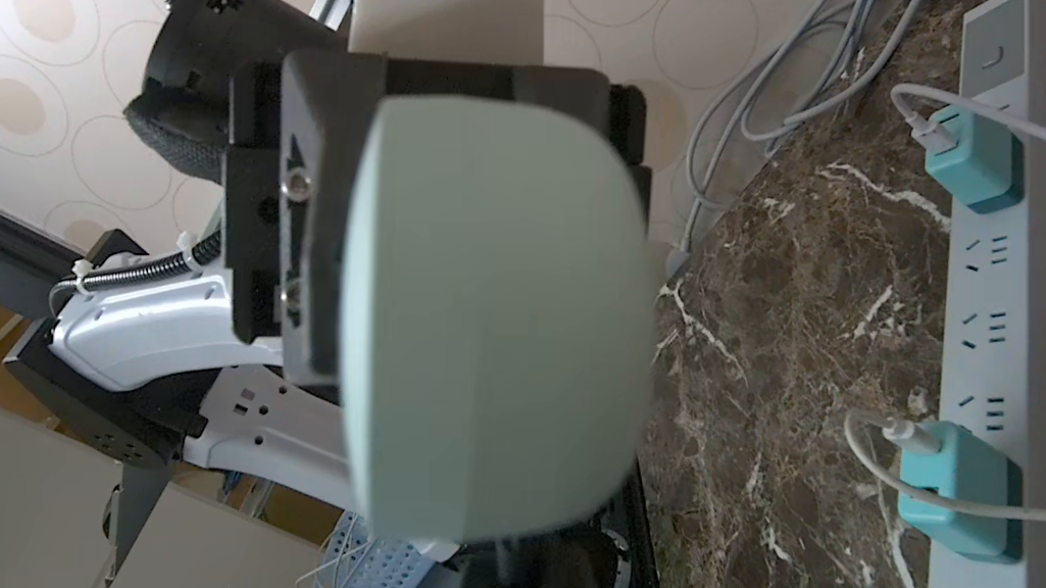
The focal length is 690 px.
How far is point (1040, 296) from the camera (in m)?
0.338
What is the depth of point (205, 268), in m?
0.353
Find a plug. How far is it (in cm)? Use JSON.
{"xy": [980, 164], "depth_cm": 35.0}
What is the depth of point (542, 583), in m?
0.090
